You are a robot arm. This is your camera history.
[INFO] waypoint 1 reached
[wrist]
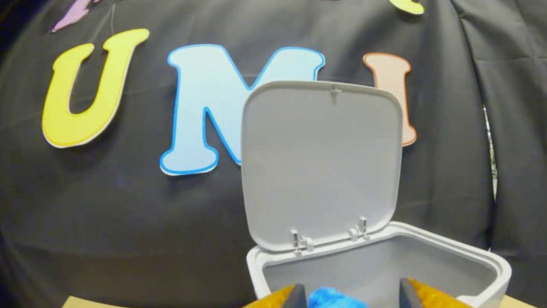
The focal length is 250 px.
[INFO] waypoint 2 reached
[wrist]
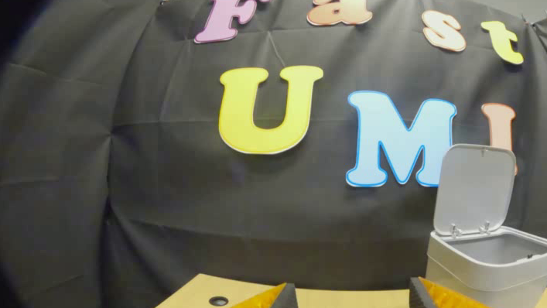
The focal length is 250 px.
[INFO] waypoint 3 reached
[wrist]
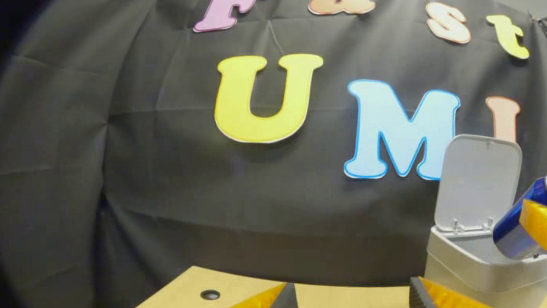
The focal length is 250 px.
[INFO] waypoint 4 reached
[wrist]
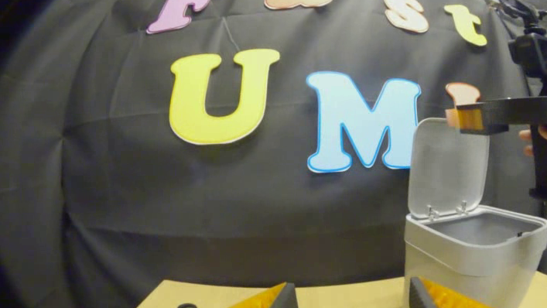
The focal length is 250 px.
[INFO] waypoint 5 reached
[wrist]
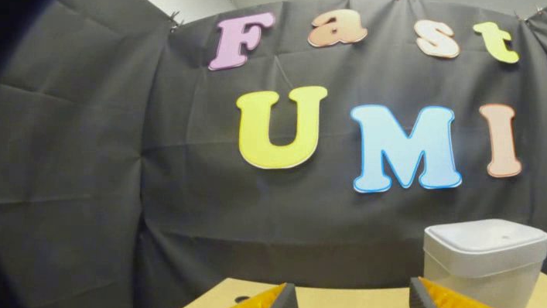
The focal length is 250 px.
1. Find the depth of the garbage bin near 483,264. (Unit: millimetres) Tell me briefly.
The garbage bin near 483,264 sits 243 mm from the camera.
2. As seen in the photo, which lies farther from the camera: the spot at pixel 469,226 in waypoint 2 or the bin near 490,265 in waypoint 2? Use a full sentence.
Of the pair the spot at pixel 469,226 in waypoint 2 and the bin near 490,265 in waypoint 2, the one farther out is the spot at pixel 469,226 in waypoint 2.
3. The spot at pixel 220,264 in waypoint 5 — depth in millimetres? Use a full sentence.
The distance from the camera to the spot at pixel 220,264 in waypoint 5 comes out to 889 mm.
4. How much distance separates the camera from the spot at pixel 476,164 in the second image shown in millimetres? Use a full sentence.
Looking through the camera, the spot at pixel 476,164 in the second image shown is about 383 mm away.
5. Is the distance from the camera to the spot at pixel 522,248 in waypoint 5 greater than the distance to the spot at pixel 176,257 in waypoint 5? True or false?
false
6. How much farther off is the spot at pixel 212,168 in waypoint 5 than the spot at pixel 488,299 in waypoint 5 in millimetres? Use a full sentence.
The front-to-back separation from the spot at pixel 488,299 in waypoint 5 back to the spot at pixel 212,168 in waypoint 5 is 734 mm.
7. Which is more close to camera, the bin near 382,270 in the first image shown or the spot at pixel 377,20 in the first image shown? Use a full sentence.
Checking the bin near 382,270 in the first image shown against the spot at pixel 377,20 in the first image shown, the one with less depth is the bin near 382,270 in the first image shown.
